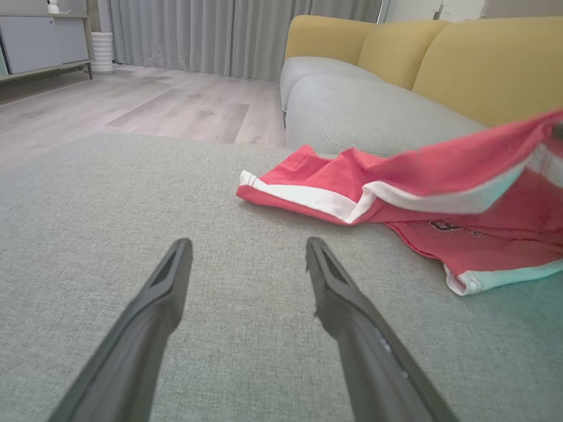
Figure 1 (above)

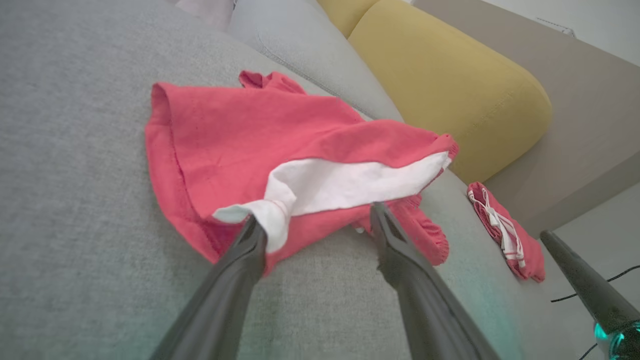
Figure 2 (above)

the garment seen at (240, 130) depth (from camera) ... 15.6 centimeters.
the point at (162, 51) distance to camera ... 18.7 centimeters.
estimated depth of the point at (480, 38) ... 104.3 centimeters.
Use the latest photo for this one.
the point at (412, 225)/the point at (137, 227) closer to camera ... The point at (137, 227).
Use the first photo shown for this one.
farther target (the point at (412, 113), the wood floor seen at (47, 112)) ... The wood floor seen at (47, 112).
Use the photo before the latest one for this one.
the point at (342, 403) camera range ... 14.2 centimeters.
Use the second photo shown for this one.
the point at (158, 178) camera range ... 12.0 centimeters.
